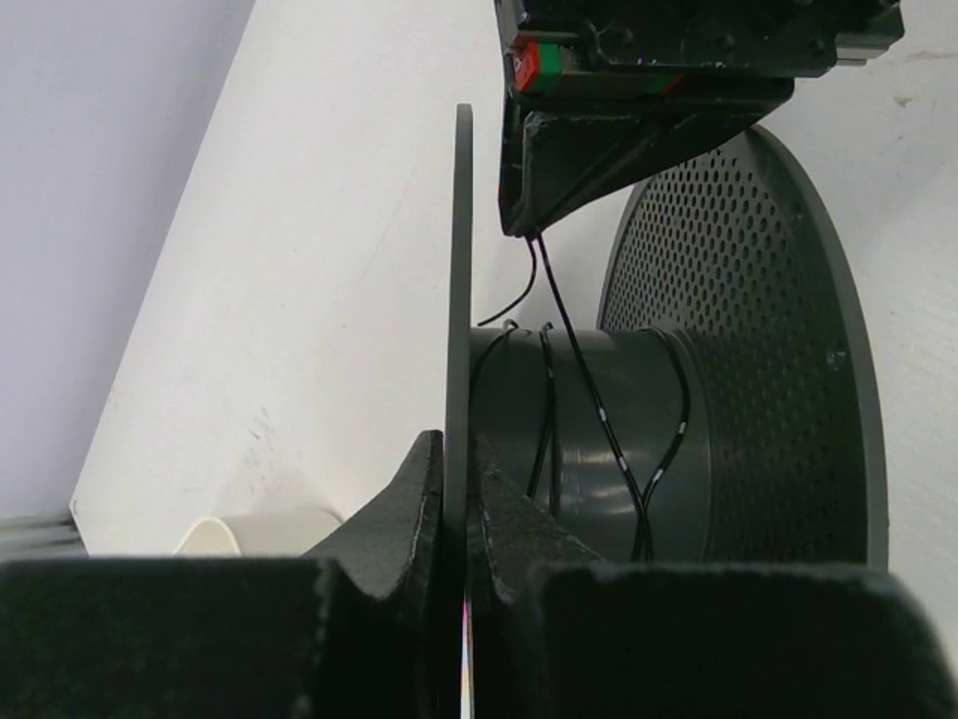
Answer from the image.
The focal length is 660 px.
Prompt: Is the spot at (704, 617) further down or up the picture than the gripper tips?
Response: down

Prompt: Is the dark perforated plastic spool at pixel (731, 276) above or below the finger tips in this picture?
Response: above

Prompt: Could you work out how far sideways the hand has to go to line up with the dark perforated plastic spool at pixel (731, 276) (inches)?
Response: right: 2.7 in

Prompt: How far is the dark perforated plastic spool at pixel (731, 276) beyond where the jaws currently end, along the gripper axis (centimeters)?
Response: 4.4 cm

